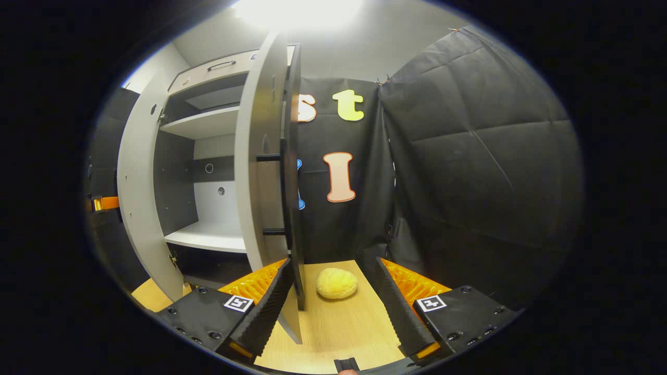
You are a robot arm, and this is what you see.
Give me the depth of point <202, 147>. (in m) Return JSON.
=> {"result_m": 0.530}
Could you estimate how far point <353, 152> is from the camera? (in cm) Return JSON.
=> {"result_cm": 88.5}
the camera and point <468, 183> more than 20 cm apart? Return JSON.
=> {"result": true}
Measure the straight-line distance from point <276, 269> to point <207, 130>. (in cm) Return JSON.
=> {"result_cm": 63.0}
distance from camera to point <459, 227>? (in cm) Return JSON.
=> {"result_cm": 45.6}
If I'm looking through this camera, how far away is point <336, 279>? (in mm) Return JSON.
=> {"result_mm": 535}
